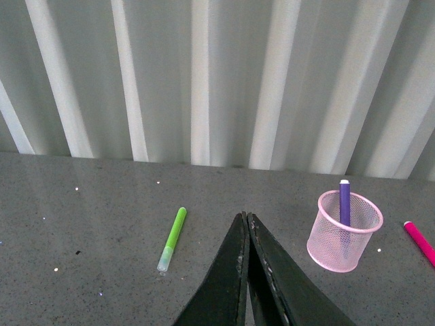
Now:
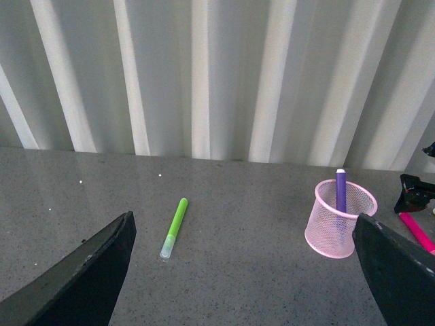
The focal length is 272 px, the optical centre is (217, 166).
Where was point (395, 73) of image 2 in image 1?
[400, 79]
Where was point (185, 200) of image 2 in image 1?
[183, 209]
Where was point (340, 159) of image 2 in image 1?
[343, 167]
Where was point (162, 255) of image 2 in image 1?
[159, 268]
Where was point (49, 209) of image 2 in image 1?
[44, 218]
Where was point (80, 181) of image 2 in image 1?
[76, 188]
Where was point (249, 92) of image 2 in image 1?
[250, 98]
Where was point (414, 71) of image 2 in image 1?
[420, 78]
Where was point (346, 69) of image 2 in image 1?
[350, 75]
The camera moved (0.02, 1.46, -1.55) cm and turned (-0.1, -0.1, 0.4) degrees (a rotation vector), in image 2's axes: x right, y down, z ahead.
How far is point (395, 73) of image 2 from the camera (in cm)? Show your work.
In image 1: (400, 79)
Lens distortion: small
With the camera's turn undone = (400, 79) rotated by (0.1, 0.1, -0.4) degrees = (400, 77)
Disparity in x = 400 − 395 = 5 px, too small to triangulate
Estimated depth ≈ 58.2 cm
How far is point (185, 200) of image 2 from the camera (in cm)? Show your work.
In image 1: (183, 209)
Lens distortion: small
With the camera's turn undone = (183, 209) rotated by (0.1, 0.1, -0.4) degrees = (184, 209)
Disparity in y = 209 − 200 = 9 px, too small to triangulate
Estimated depth ≈ 52.7 cm
